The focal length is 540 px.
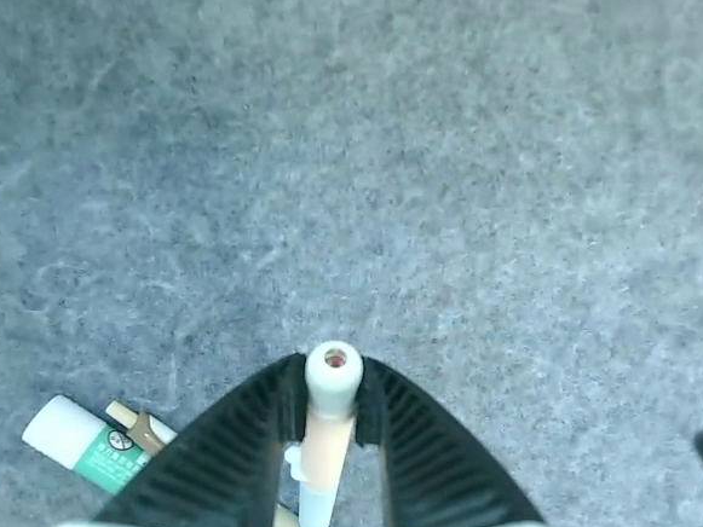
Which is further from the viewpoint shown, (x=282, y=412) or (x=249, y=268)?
(x=249, y=268)

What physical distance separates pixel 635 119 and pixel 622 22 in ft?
0.098

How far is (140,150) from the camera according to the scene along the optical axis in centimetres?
19.2

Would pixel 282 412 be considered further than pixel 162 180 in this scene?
No

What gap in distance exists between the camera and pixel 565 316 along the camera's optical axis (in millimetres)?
192

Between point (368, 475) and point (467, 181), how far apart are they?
12.2cm

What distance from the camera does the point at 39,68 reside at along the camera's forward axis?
0.190m

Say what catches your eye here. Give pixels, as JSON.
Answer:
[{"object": "pale pen", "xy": [323, 442]}]

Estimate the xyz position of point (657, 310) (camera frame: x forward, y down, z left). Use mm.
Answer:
(189, 16, -107)

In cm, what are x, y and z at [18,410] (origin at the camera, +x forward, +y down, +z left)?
(22.5, 6.0, 13.5)

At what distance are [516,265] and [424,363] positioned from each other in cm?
4.9

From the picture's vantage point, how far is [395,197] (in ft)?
0.613

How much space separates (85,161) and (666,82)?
0.196 m

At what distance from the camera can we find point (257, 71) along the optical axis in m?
0.181

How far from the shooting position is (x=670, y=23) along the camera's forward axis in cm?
16.9

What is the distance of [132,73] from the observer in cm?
18.6

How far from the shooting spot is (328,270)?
19.6 centimetres

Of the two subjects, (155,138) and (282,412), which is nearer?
(282,412)
